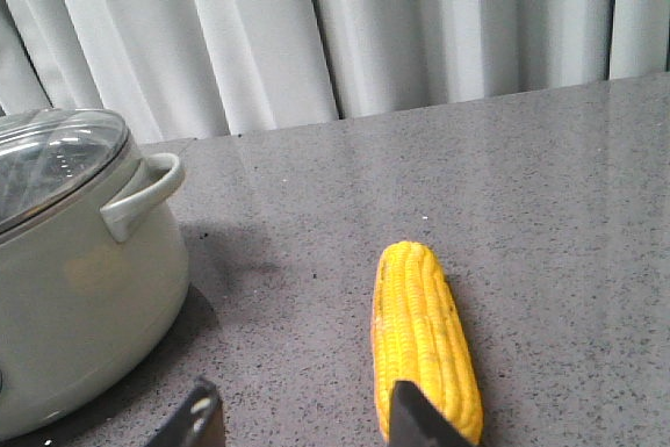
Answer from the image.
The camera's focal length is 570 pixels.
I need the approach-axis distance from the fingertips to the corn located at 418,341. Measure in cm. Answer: 15.6
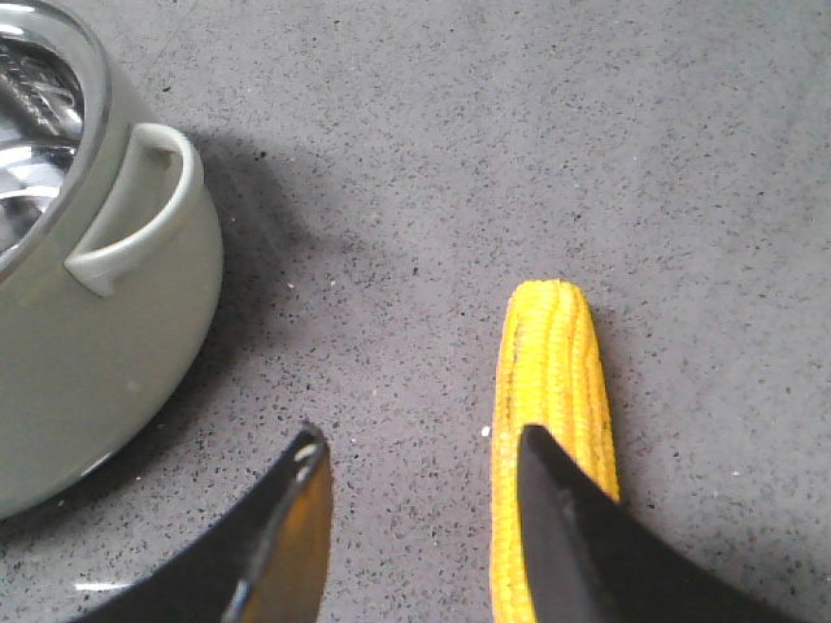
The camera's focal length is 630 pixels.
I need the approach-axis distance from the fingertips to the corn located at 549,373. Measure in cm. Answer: 13.9
